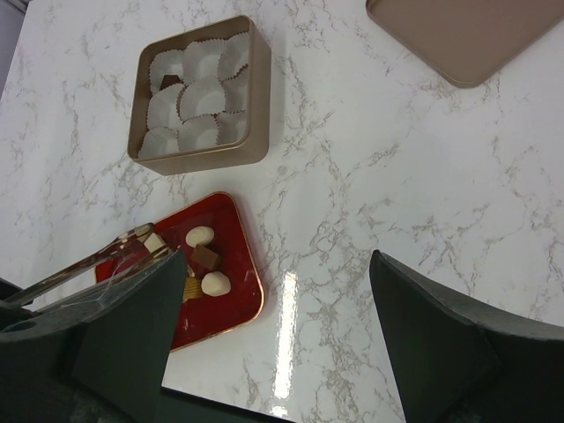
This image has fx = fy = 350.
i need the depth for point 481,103 Around 363 millimetres
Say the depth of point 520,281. Around 315 millimetres
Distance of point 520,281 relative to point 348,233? Around 167 millimetres
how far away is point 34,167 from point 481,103 Around 716 millimetres
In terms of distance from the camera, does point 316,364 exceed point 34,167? No
